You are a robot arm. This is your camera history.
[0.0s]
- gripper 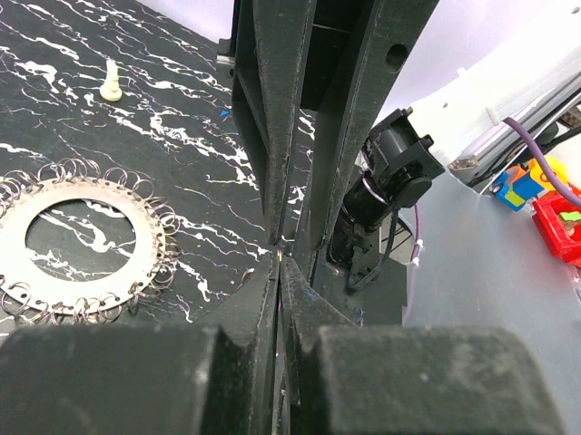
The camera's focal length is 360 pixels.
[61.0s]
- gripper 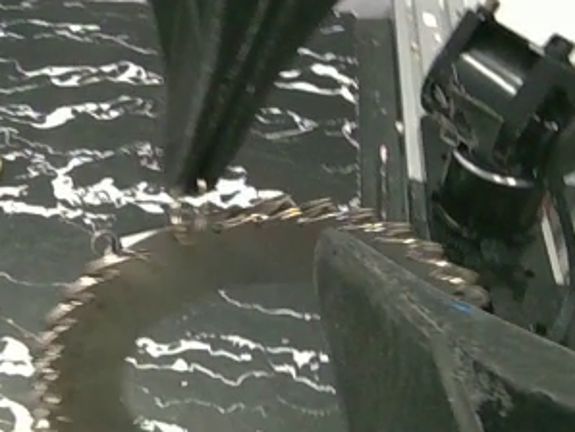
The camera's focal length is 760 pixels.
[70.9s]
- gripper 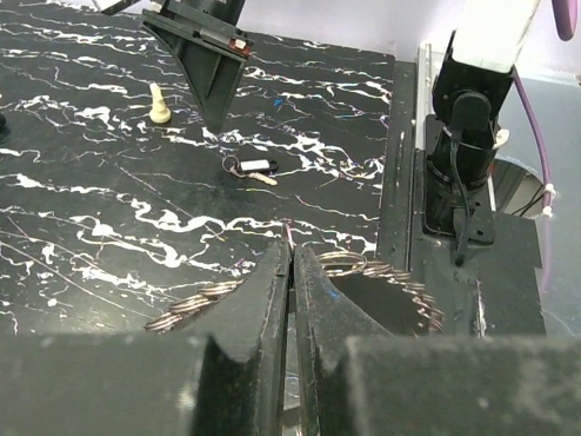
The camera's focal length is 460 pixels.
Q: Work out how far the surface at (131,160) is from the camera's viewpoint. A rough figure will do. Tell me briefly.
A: Roughly 50 centimetres.
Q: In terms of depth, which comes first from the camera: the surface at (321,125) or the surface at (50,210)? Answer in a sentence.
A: It looks like the surface at (50,210) is nearer.
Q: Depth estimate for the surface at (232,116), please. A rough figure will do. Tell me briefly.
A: Roughly 56 centimetres from the viewpoint.
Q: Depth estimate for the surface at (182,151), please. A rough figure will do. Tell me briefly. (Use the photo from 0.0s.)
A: About 43 centimetres from the camera.
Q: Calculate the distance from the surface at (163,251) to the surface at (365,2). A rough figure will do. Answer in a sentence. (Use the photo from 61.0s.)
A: I'd say 60 centimetres.
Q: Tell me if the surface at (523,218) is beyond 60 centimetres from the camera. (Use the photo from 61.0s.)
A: no
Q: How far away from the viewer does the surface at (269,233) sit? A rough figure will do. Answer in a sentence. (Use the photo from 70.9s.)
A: The depth is 45 centimetres.
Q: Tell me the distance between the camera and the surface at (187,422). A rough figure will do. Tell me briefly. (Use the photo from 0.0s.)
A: 3 centimetres, roughly.
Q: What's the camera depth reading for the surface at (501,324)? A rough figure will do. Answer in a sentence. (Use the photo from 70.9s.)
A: The camera is 39 centimetres from the surface at (501,324).
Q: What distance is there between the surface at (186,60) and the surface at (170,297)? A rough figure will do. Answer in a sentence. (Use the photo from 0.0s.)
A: I'd say 39 centimetres.
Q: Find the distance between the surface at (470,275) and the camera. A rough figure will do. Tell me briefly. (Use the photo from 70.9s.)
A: Estimated at 43 centimetres.
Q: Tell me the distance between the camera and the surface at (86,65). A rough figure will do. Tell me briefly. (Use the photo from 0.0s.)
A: Around 44 centimetres.
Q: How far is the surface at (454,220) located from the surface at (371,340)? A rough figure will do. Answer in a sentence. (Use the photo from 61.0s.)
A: My estimate is 41 centimetres.
